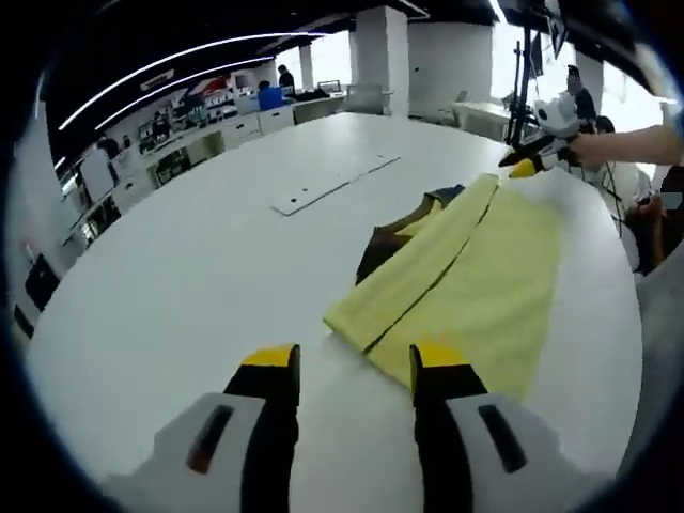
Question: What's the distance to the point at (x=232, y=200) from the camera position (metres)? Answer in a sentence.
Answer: The point at (x=232, y=200) is at a depth of 0.377m.

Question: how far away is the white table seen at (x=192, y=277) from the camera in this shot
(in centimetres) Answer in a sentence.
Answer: The z-distance from the camera to the white table seen at (x=192, y=277) is 23.9cm.

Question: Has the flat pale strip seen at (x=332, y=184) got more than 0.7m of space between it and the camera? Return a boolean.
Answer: false

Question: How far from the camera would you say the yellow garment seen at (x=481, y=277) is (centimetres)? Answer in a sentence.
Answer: The z-distance from the camera to the yellow garment seen at (x=481, y=277) is 20.4cm.

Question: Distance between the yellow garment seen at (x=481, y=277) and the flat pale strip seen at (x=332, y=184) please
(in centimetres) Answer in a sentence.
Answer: The 3D distance between the yellow garment seen at (x=481, y=277) and the flat pale strip seen at (x=332, y=184) comes to 27.6cm.

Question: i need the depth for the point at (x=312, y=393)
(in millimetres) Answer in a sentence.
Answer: The camera sees the point at (x=312, y=393) at a depth of 143mm.

